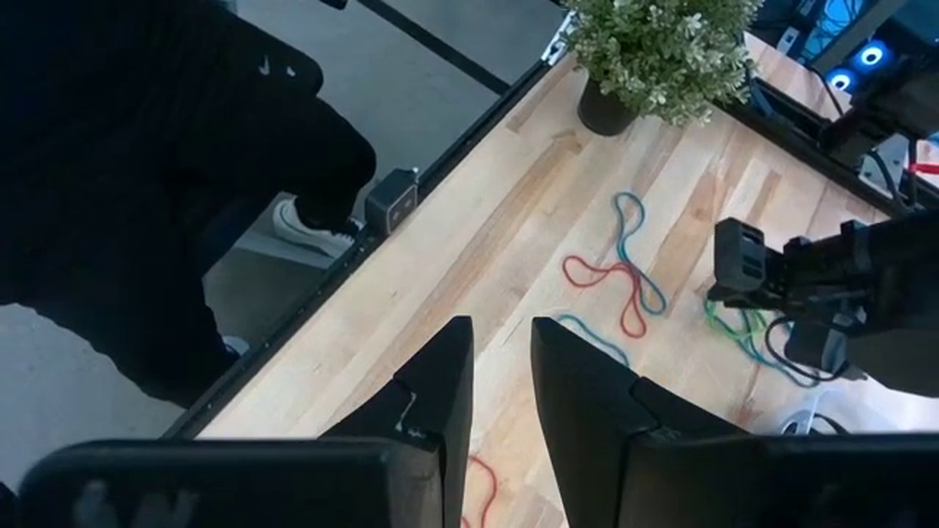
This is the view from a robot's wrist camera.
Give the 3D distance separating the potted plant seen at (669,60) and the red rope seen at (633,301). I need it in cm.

23.2

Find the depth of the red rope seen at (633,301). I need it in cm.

48.9

